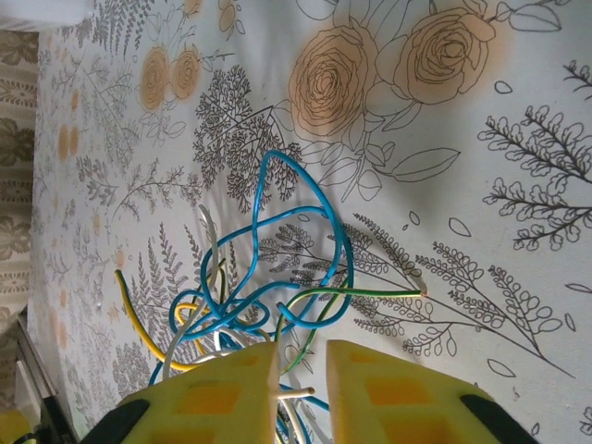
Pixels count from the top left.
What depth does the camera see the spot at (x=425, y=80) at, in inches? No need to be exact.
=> 4 inches.
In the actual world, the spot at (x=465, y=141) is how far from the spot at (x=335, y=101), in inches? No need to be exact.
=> 2 inches.
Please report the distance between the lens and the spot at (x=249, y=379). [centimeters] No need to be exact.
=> 7 centimeters.
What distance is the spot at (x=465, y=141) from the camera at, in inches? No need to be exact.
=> 4 inches.
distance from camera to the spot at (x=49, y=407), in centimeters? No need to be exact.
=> 39 centimeters.
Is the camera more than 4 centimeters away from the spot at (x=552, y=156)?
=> Yes.
